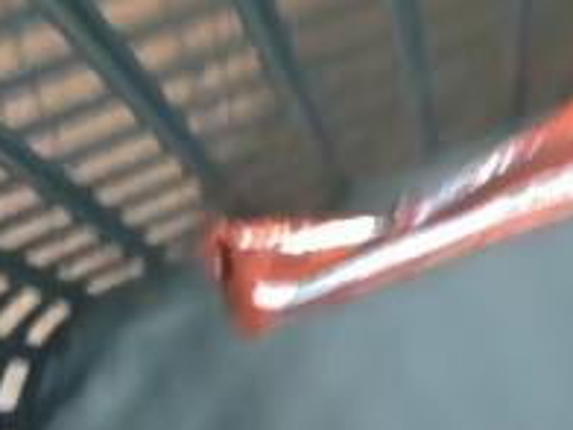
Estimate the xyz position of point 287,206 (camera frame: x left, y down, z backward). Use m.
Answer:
(-0.002, -0.004, -0.353)

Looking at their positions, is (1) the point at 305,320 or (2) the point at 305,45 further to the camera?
(1) the point at 305,320

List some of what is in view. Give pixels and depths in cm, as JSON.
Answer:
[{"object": "orange-red bar", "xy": [437, 200], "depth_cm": 37.0}]

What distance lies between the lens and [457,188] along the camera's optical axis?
36.8 cm

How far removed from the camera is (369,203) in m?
0.370

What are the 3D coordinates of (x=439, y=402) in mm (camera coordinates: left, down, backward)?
(-59, 71, -364)

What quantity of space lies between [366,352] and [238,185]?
0.092 m

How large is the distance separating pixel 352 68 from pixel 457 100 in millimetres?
58

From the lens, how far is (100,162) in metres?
0.282

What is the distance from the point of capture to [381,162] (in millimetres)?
344

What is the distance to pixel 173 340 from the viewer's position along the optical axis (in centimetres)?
38.6

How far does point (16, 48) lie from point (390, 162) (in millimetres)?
158

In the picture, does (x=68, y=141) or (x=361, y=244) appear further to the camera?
(x=361, y=244)

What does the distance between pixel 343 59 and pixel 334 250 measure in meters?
0.112

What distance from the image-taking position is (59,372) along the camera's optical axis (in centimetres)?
38.6

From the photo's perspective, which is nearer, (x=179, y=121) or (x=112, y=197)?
(x=179, y=121)

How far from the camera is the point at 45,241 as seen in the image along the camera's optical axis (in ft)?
1.033

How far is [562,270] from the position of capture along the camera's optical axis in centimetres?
36.5
